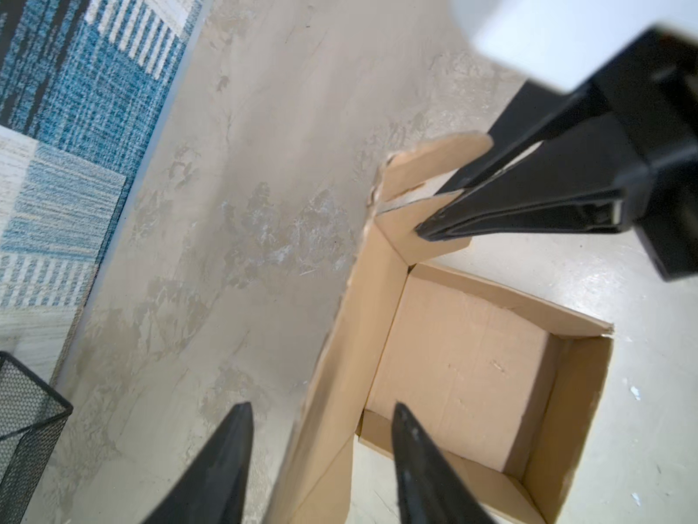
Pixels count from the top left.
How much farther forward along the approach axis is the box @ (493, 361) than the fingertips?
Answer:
That'd be 14.4 cm.
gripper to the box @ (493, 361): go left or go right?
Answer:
I'd say right.
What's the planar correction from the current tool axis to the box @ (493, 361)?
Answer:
Go 17.1 cm to the right and 12.5 cm down.
